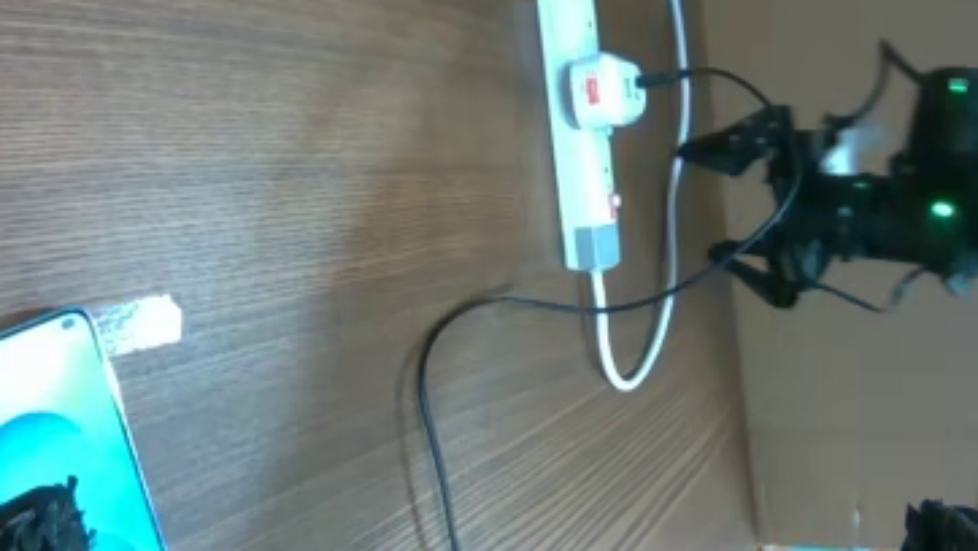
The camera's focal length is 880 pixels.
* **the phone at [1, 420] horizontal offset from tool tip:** left: 6.1 inches
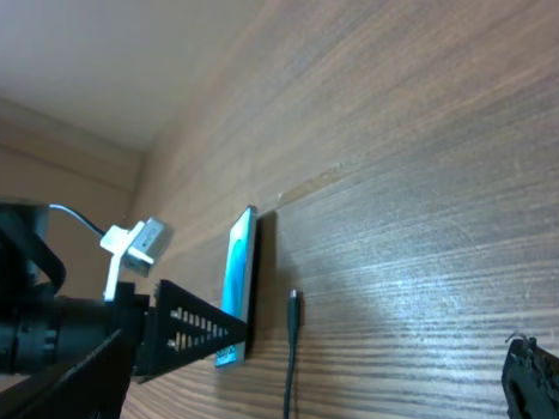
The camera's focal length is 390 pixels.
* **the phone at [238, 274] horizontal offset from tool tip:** left: 3.0 inches
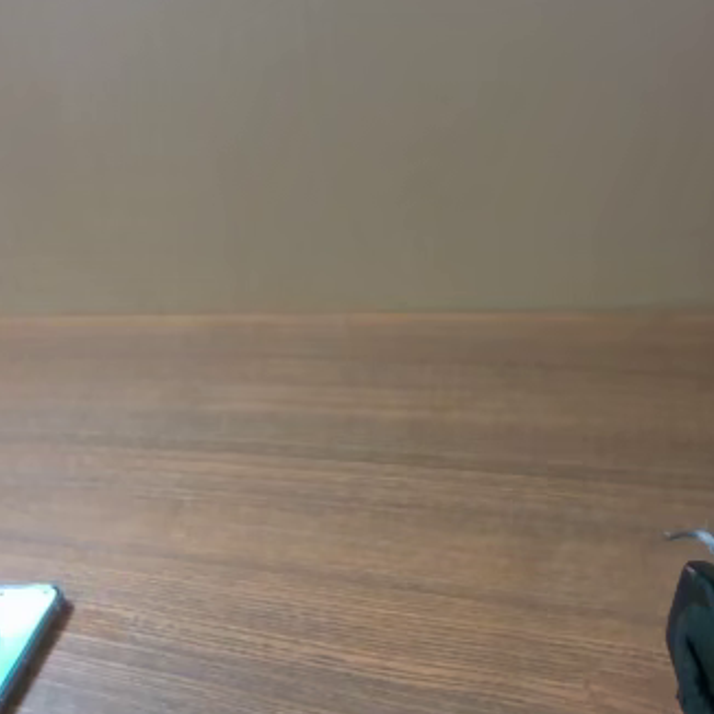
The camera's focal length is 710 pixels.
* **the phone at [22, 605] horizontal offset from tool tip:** left: 6.2 inches
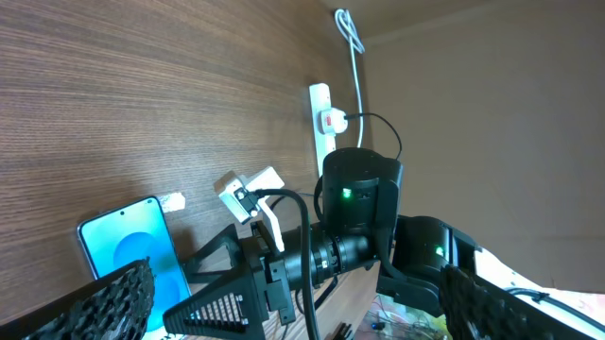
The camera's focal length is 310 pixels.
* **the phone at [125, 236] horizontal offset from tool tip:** left: 6.0 inches
